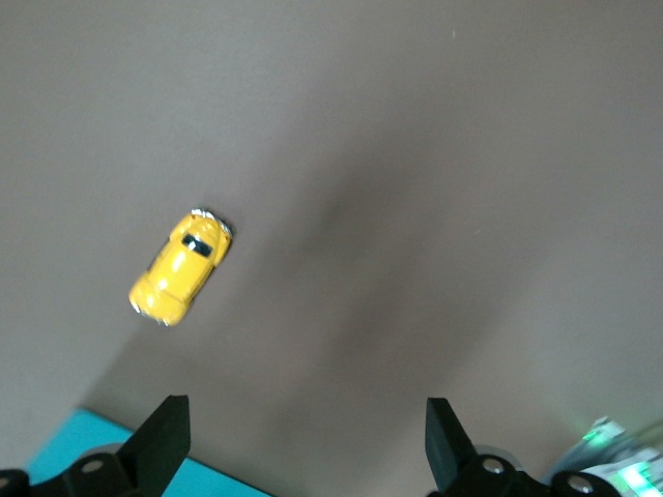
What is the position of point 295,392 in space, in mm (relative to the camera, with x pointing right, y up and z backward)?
(-41, -148, -424)

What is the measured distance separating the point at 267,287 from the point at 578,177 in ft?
1.078

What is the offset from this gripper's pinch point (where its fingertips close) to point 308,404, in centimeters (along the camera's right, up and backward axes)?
(-1.8, -10.0, -26.6)

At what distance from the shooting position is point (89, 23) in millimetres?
298

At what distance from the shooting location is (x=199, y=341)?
0.389 metres

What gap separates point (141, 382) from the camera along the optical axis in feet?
1.286

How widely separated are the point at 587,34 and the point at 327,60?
9.42 inches

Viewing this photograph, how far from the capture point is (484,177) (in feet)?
1.264

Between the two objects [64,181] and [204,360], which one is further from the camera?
[204,360]

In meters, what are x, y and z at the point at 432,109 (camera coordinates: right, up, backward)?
(0.087, 0.129, -0.358)

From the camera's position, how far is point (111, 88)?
31.3cm

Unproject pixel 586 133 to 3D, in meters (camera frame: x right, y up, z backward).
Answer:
(0.246, 0.117, -0.388)

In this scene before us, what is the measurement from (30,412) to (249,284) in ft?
0.804

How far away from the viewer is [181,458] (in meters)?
0.144

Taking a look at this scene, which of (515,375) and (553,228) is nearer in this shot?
(553,228)

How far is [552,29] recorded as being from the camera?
0.354m

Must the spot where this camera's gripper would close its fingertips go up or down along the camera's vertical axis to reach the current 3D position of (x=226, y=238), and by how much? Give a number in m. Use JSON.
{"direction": "up", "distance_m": 0.075}

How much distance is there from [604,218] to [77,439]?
0.560m

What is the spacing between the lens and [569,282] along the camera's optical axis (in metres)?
0.438

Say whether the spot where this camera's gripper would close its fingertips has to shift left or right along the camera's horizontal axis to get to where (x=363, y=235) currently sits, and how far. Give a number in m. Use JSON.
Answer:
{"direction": "right", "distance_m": 0.037}

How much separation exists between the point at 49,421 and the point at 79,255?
0.177m

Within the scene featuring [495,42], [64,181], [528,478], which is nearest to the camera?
[528,478]

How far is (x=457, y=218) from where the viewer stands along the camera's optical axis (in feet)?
1.291

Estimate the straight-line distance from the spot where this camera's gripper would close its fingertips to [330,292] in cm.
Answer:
23.2

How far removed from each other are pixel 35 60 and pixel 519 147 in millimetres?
412

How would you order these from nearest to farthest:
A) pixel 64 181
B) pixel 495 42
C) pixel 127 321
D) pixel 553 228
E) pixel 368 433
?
pixel 64 181
pixel 495 42
pixel 127 321
pixel 553 228
pixel 368 433

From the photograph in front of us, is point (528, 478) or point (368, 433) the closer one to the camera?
point (528, 478)
